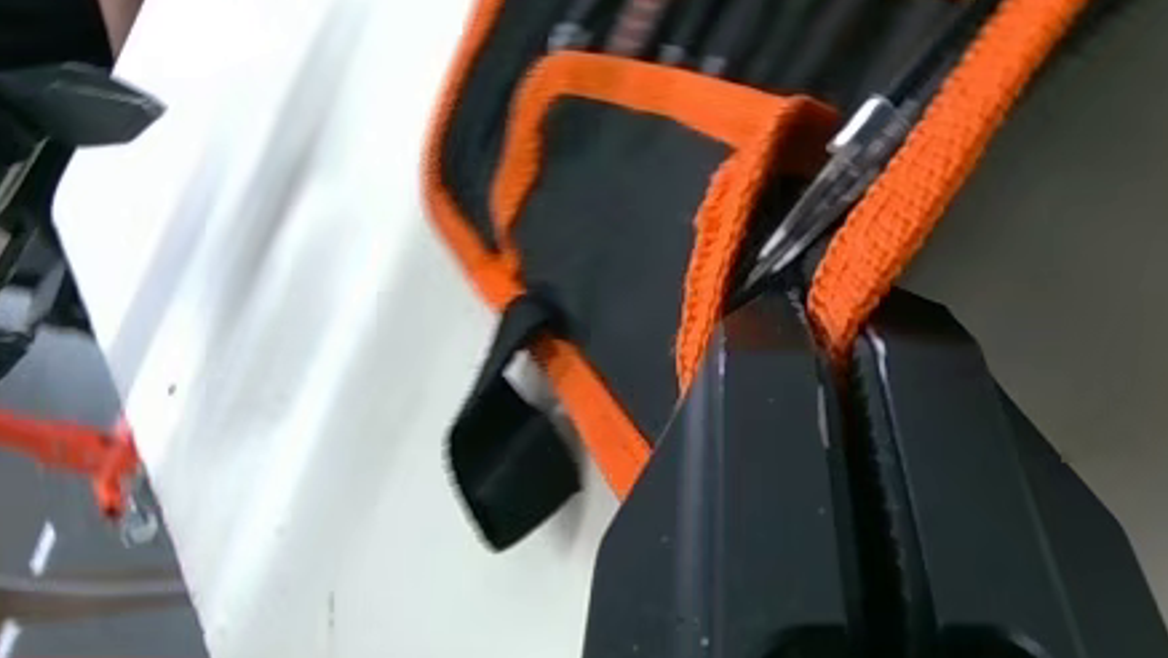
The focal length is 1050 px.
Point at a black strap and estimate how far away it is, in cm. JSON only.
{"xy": [514, 469], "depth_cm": 18.4}
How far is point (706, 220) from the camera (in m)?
0.111
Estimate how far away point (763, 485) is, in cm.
6.4
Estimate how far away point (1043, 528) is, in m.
0.063
